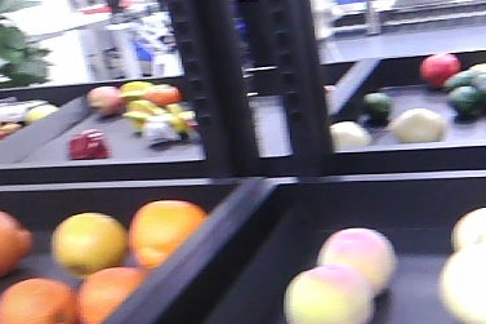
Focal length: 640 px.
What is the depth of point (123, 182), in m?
0.940
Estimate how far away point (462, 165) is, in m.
0.891
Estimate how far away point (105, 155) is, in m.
1.272
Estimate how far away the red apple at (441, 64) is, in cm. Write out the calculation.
Actual size ≈ 8.6 cm
Endpoints: (424, 80), (453, 55)
Size in pixels = sqrt((453 - 424)^2 + (80 - 55)^2) = 38 px
Depth = focal length * actual size / size in pixels = 640 * 8.6 / 38 = 144.8 cm
